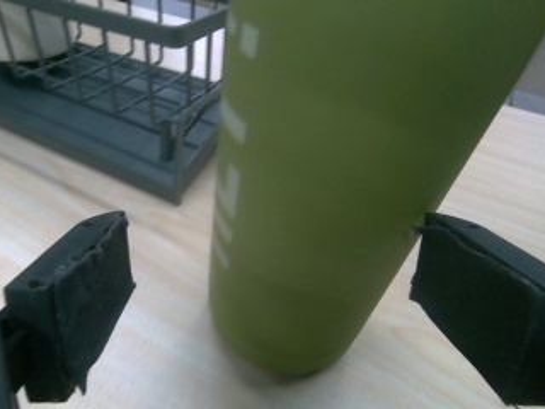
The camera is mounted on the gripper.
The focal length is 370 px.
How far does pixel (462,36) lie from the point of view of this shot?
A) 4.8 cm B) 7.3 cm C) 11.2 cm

B)

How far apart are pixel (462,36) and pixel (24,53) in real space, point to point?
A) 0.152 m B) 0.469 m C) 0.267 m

C)

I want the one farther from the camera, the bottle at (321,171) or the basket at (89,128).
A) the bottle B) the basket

B)

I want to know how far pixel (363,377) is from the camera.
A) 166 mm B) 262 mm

A)

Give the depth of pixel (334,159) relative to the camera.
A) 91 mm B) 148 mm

A)

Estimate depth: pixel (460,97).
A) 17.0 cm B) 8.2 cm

B)

